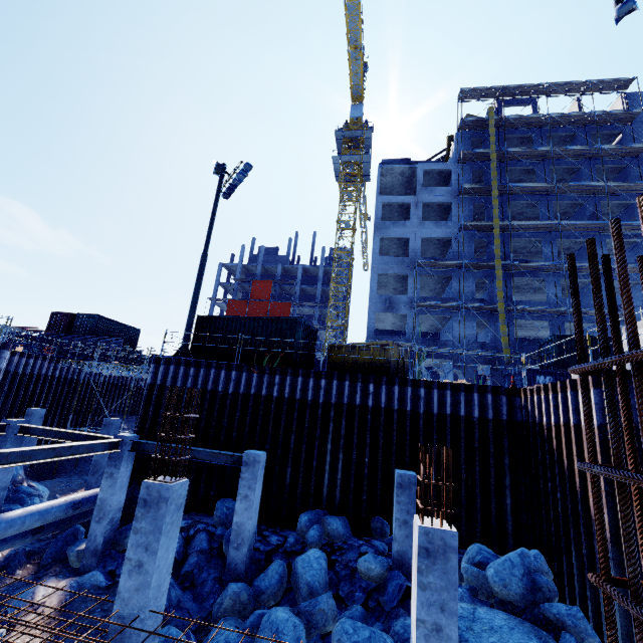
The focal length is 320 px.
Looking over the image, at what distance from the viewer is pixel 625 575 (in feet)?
23.0

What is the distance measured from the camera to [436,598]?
4883 millimetres

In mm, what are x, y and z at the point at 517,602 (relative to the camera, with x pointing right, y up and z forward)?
(4677, -6687, 7656)

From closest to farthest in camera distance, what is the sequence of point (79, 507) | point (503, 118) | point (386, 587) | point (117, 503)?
point (386, 587)
point (117, 503)
point (79, 507)
point (503, 118)

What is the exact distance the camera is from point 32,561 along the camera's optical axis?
37.2 feet

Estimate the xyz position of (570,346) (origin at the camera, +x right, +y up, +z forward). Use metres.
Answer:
(17.26, -1.71, 22.31)

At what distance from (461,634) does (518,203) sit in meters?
35.8

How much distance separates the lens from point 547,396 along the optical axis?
413 inches

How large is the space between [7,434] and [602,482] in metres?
19.3

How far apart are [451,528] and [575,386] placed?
21.7 ft

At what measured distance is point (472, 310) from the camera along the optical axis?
27.2m

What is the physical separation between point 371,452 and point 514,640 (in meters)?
6.59

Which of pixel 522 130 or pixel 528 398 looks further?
pixel 522 130

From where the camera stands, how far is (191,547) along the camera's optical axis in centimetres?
1091

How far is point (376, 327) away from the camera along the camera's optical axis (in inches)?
1465

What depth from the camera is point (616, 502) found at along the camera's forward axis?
7.39m

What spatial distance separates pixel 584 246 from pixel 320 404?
3252 centimetres

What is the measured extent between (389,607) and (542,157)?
38459mm

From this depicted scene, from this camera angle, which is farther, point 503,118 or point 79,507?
point 503,118

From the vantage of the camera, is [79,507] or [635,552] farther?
[79,507]

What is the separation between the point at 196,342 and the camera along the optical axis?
16.9m

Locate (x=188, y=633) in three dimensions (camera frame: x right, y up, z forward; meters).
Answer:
(-3.18, -7.44, 7.67)

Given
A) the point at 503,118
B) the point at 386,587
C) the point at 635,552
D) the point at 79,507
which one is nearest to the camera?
the point at 635,552
